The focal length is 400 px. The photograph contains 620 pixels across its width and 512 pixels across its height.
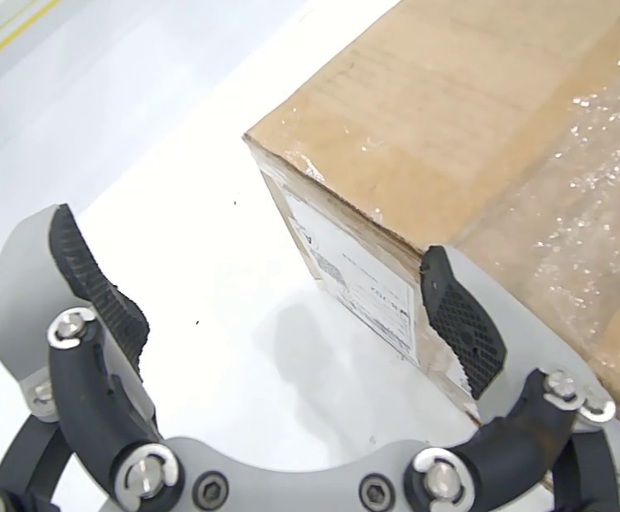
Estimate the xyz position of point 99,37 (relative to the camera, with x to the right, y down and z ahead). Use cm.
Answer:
(-102.2, -105.8, 174.7)

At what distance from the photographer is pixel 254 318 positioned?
0.986 feet

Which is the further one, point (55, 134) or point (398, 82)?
point (55, 134)

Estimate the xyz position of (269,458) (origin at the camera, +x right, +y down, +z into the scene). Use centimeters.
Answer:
(-2.6, 12.8, 25.9)

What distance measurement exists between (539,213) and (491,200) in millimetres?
13

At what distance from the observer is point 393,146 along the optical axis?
136 millimetres

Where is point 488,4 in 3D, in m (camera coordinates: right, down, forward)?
(0.077, -0.108, 0.161)

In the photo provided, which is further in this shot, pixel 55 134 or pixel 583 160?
pixel 55 134

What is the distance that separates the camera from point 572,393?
8.2cm

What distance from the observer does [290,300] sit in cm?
30.1

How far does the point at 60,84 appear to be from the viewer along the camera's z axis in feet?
5.403

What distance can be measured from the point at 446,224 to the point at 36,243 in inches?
4.25

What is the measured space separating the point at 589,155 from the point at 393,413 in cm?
18.9

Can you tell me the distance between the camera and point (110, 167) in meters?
1.339

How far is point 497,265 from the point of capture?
110 millimetres

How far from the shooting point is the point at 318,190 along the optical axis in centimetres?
13.9

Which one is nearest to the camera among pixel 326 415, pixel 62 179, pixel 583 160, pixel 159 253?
pixel 583 160

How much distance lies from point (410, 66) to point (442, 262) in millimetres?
91

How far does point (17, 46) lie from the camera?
6.239 feet

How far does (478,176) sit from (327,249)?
7.9 cm

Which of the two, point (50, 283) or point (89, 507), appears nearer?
point (50, 283)

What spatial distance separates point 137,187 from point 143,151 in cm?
109.1

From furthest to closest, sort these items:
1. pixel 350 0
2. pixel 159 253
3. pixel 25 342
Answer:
pixel 350 0 → pixel 159 253 → pixel 25 342
